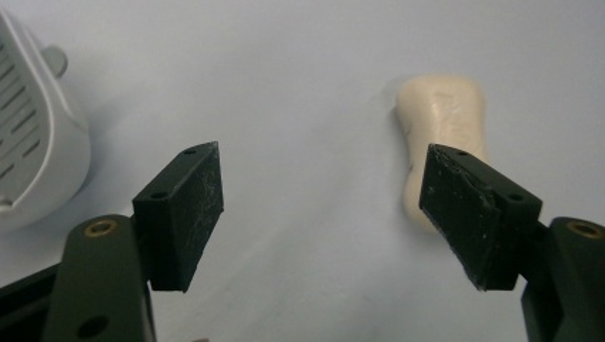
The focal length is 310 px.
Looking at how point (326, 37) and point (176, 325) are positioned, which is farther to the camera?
point (326, 37)

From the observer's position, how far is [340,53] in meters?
0.215

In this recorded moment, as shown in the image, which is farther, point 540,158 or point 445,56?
point 445,56

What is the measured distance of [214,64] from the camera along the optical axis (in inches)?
8.38

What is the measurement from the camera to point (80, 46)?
0.218m

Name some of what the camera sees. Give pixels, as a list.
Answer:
- white soap dish (36, 150)

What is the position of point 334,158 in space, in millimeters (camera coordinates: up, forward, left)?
(8, 192, -20)

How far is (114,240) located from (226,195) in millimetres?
117

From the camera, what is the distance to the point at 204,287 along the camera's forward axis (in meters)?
0.169

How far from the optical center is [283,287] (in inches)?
6.65

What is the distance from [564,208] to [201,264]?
0.214m

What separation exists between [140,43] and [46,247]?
14.5 centimetres

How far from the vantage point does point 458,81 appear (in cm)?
17.2

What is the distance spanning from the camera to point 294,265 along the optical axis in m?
0.172

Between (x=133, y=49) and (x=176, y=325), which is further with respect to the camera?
(x=133, y=49)

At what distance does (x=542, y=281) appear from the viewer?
0.067 metres

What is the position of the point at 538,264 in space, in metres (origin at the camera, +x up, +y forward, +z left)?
(-0.021, 0.069, -0.053)

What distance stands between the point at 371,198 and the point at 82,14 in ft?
0.807
